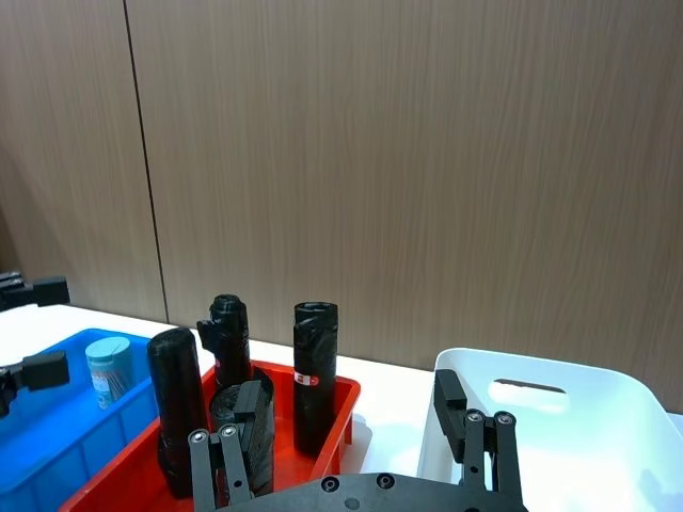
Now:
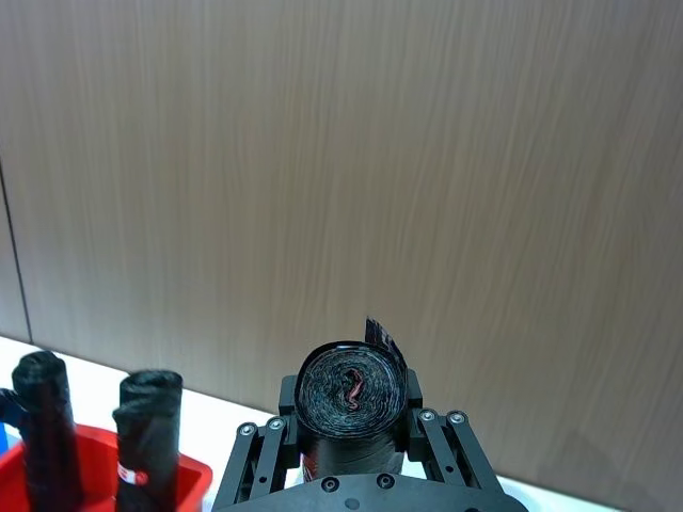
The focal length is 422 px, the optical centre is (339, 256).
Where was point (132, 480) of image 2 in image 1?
[308, 383]
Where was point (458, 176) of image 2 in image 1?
[536, 140]
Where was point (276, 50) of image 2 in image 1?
[382, 57]
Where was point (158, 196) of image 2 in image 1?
[282, 184]
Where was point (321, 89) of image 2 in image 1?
[419, 83]
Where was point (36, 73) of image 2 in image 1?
[184, 96]
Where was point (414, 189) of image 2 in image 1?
[499, 155]
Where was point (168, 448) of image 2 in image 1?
[331, 359]
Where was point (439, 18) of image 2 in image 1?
[514, 18]
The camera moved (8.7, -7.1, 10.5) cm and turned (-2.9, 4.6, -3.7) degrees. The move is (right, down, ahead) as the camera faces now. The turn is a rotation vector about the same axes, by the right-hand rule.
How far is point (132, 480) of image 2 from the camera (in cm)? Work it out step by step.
Match in image 1: (308, 383)
Lens distortion: small
Corrected for the turn = (308, 383) rotated by (2.9, -4.6, 3.7) degrees = (267, 358)
Disparity in x = 267 - 132 = 135 px
Pixels from centre = 267 - 339 = -72 px
Depth = (focal length · move right - pixels from centre · move ahead) / disparity = (422 · 8.7 - (-72) · 10.5) / 135 = (3671.4 - (-756)) / 135 = 4427.4 / 135 = 32.8 cm
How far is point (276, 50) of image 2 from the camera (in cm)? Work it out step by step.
Match in image 1: (382, 57)
Lens distortion: small
Corrected for the turn = (382, 57) rotated by (2.9, -4.6, 3.7) degrees = (362, 34)
Disparity in x = 362 - 276 = 86 px
Pixels from centre = 362 - 339 = 23 px
Depth = (focal length · move right - pixels from centre · move ahead) / disparity = (422 · 8.7 - 23 · 10.5) / 86 = (3671.4 - 241.5) / 86 = 3429.9 / 86 = 39.9 cm
